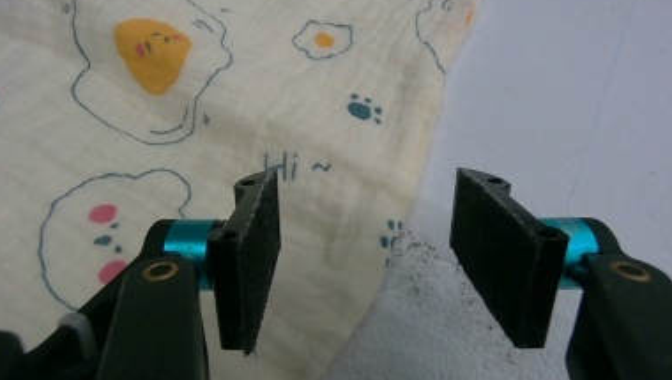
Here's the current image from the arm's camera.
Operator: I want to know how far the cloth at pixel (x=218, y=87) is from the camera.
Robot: Approximately 164 millimeters.
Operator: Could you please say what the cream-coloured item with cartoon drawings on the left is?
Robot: It is a printed cloth.
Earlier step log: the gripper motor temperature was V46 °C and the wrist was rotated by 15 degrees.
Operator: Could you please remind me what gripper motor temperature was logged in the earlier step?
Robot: The gripper motor temperature was V46 °C.
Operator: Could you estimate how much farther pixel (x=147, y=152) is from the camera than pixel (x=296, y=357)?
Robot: Approximately 33 millimeters.
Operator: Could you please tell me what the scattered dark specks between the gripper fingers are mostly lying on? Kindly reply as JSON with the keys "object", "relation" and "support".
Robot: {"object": "dark specks", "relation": "on", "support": "white surface"}
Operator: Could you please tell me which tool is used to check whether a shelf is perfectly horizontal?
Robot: A spirit level
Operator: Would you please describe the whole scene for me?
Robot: Two black gripper fingers with blue-green metallic parts are held open over a pale surface. A cream cloth printed with cartoon eggs, paw prints and the word "Hi" covers the left side. Some small dark specks are scattered on the white area near the cloth's edge.
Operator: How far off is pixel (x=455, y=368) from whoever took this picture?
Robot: Approximately 113 millimeters.
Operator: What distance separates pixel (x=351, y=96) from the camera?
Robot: Approximately 166 millimeters.
